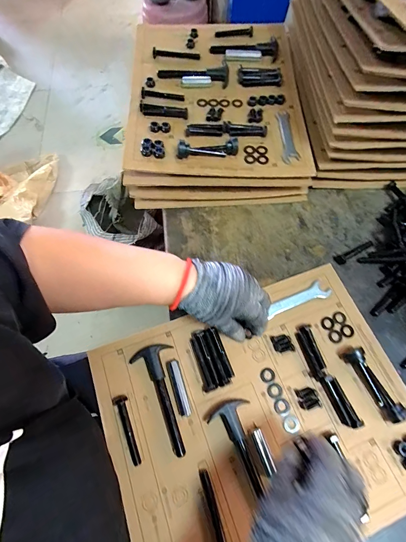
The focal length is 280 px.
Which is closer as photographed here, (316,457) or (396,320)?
(316,457)

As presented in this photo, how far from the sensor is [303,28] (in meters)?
0.525

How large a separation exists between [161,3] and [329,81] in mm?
1244

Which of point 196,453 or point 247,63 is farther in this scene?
point 247,63

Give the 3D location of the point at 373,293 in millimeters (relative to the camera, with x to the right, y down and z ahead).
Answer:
(263, 35, 432)

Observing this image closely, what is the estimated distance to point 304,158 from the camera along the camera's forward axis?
1.493 feet

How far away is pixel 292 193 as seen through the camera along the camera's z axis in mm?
480

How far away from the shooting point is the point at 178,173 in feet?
1.440

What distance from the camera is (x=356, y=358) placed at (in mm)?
368

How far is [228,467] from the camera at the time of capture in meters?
0.331

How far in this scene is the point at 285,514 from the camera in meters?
0.223

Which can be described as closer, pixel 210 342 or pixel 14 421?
pixel 14 421

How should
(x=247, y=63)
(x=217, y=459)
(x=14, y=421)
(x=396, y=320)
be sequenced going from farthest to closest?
(x=247, y=63) > (x=396, y=320) > (x=217, y=459) > (x=14, y=421)

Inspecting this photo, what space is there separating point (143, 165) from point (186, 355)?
0.951 ft

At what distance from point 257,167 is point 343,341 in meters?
0.293

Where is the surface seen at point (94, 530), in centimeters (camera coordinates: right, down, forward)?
(-8.4, 20.1, 21.7)

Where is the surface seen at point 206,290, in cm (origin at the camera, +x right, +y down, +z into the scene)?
(0.4, 2.2, 32.2)

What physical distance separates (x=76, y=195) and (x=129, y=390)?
1.333 m

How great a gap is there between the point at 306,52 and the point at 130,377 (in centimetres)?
62.8

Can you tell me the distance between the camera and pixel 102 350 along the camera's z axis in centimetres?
38.0

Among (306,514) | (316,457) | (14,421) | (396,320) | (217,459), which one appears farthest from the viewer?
(396,320)

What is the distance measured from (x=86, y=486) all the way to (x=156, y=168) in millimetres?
392

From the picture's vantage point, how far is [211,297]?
0.320 meters
